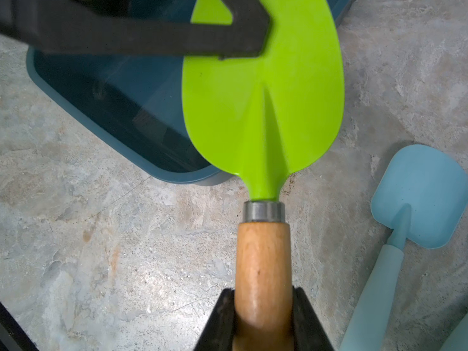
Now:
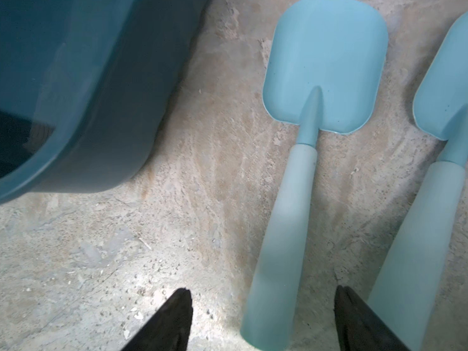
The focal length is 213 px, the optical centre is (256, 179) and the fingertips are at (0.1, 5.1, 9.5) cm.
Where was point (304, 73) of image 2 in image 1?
[402, 193]
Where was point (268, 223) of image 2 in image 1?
[359, 294]
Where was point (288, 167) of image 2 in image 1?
[381, 259]
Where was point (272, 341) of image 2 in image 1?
out of view
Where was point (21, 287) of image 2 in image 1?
[164, 274]
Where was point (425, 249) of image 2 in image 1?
out of view
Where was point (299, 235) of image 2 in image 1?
[385, 313]
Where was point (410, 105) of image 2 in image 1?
out of view
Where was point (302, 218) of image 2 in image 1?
[389, 301]
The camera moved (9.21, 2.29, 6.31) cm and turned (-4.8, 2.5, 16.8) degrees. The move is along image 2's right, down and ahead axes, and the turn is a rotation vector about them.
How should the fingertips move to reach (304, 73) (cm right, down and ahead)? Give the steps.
In image 1: (402, 193)
Lens distortion: small
Without the rotation = (402, 193) rotated by (4.8, -2.5, -16.8) degrees = (385, 135)
Parallax in x = 385 - 304 = 81 px
Pixels from centre = 385 - 256 = 129 px
Depth = (focal length * move right - pixels from centre * move ahead) / parallax = (213 * 9.21 - 129 * 6.31) / 81 = (1961.73 - 813.99) / 81 = 1147.74 / 81 = 14.2 cm
Right of the camera ≈ 3.2 cm
Down from the camera ≈ -6.6 cm
From the fingertips = (right, down, depth) - fingertips = (3.2, -6.6, 14.2) - (0.1, 5.1, 9.5) = (3.1, -11.7, 4.7) cm
If I closed now, would that point be between the fingertips? no
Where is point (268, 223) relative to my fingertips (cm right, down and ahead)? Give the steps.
In image 1: (359, 294)
Lens distortion: small
Without the rotation = (359, 294) rotated by (4.8, -2.5, -16.8) degrees = (369, 239)
Parallax in x = 369 - 268 = 101 px
Pixels from centre = 369 - 256 = 113 px
Depth = (focal length * move right - pixels from centre * move ahead) / parallax = (213 * 9.21 - 113 * 6.31) / 101 = (1961.73 - 713.03) / 101 = 1248.7 / 101 = 12.4 cm
Right of the camera ≈ 0.7 cm
Down from the camera ≈ 2.4 cm
From the fingertips = (right, down, depth) - fingertips = (0.7, 2.4, 12.4) - (0.1, 5.1, 9.5) = (0.6, -2.7, 2.9) cm
If I closed now, would that point be between the fingertips? no
